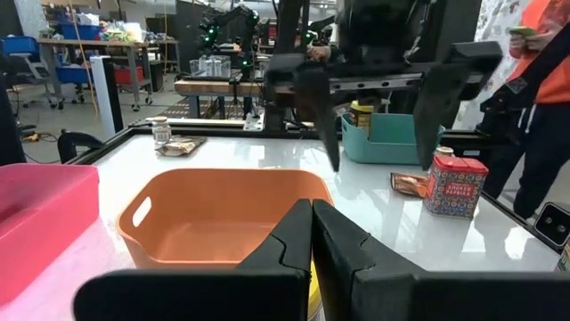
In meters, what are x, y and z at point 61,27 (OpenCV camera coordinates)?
(-3.177, -1.916, 4.028)

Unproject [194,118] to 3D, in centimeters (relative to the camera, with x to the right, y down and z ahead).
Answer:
(-56.4, -27.4, 176.0)

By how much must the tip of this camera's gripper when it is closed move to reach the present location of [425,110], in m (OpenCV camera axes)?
(0.094, -0.059, 0.106)

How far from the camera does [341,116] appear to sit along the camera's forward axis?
66.5 centimetres

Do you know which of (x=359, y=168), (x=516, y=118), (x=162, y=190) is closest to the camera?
(x=162, y=190)

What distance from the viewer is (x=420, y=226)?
1.346 ft

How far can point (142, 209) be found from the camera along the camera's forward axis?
33.1 centimetres

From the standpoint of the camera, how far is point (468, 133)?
814 mm

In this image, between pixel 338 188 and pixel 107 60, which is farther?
pixel 107 60

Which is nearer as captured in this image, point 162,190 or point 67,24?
point 162,190

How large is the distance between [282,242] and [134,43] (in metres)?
4.898

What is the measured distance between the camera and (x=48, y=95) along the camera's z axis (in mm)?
4420

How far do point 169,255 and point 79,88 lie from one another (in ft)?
18.026

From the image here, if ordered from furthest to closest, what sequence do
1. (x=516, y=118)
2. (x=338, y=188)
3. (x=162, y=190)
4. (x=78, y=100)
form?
(x=78, y=100)
(x=516, y=118)
(x=338, y=188)
(x=162, y=190)

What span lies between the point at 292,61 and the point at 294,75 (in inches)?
0.50

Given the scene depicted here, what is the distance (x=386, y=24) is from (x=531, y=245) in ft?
1.186

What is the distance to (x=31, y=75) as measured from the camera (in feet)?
13.667

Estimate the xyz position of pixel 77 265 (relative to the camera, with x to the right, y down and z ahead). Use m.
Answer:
(-0.232, 0.113, 0.316)

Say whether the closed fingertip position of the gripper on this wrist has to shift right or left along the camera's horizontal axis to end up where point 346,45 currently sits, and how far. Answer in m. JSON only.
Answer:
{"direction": "right", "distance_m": 0.038}

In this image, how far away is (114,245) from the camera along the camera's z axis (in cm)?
34.8

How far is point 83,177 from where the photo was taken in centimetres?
36.1

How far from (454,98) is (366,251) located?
203mm

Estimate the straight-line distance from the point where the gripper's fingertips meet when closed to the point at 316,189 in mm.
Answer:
249

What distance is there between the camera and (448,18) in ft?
2.192

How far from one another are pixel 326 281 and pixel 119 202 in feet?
1.468

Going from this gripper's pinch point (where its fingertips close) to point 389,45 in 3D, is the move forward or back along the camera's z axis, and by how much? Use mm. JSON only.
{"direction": "forward", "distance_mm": 120}

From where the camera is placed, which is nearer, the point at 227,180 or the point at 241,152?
the point at 227,180
